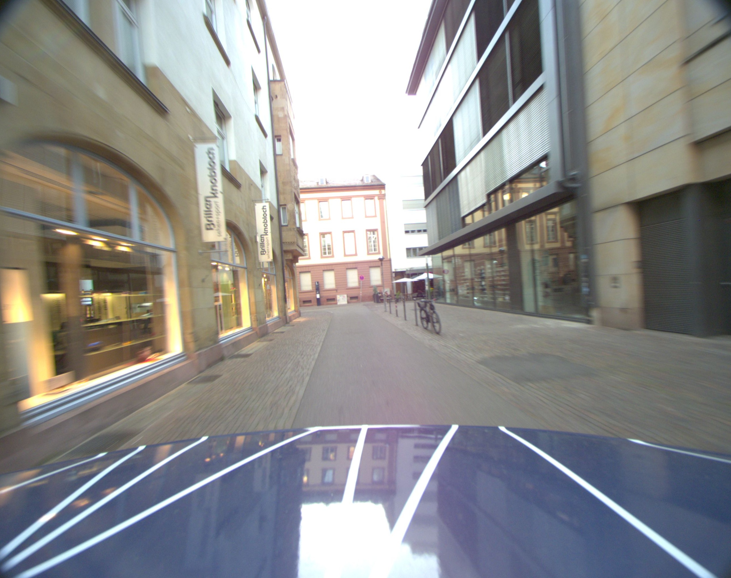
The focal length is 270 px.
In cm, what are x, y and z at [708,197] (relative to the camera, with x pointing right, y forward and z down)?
(677, 531, -182)

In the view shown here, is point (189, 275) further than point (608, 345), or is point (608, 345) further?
point (608, 345)

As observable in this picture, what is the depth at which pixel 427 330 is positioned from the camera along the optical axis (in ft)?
30.0

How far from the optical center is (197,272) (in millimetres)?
5847

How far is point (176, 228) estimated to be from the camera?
17.1 feet

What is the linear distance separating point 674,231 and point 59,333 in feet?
36.2

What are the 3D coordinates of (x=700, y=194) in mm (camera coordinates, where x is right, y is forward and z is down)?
(6611, 5304, -1870)

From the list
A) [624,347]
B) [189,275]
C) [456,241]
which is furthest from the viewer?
[456,241]

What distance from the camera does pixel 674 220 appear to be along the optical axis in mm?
5801

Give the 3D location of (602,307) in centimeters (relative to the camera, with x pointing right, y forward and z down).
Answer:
(632, 713, 50)

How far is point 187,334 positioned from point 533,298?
11.1 meters

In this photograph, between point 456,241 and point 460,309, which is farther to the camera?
point 460,309

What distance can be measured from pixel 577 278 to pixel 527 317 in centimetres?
264

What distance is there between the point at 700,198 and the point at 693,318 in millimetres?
2392

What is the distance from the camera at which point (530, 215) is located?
946 centimetres

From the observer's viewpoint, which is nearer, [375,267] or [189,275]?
[189,275]

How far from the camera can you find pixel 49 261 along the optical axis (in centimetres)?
344

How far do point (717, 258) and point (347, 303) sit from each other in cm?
2720

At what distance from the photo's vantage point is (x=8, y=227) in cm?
270

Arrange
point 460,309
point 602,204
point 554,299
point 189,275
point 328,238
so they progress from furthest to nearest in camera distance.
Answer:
point 328,238
point 460,309
point 554,299
point 602,204
point 189,275

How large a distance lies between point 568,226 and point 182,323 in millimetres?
10275

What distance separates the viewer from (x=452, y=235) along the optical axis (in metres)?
16.1

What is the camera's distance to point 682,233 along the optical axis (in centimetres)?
563
